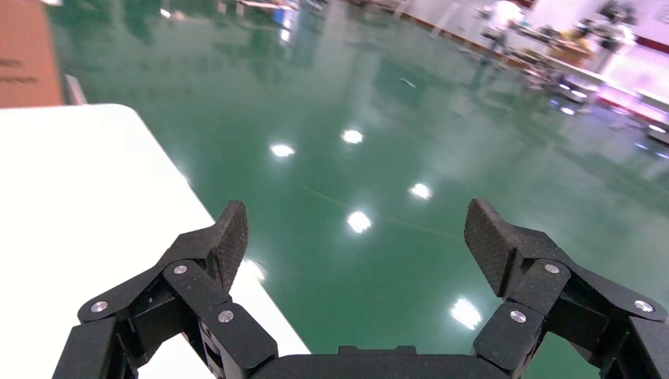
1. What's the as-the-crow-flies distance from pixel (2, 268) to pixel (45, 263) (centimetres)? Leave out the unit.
4.9
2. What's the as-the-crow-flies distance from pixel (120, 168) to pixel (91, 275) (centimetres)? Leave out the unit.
27.8
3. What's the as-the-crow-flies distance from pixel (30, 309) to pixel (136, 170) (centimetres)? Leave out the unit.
33.3
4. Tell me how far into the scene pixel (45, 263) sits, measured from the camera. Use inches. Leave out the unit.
20.6
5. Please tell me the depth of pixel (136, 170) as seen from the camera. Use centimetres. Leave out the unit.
73.0
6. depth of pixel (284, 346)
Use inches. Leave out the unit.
20.8
